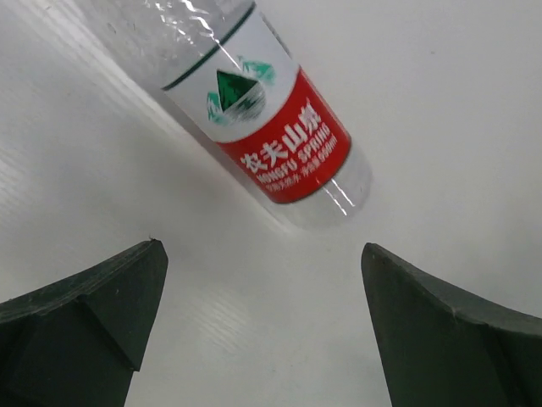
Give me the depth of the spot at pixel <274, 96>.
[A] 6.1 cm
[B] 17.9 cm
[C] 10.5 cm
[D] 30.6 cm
[B] 17.9 cm
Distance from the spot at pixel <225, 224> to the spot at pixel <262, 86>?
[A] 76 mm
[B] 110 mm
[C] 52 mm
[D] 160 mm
[B] 110 mm
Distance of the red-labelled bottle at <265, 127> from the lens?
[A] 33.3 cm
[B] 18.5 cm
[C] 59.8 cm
[B] 18.5 cm
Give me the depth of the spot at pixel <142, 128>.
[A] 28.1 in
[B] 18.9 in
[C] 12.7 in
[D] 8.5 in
[D] 8.5 in
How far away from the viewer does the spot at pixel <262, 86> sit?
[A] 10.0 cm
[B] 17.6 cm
[B] 17.6 cm
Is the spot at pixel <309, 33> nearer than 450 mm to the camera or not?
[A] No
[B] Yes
[B] Yes
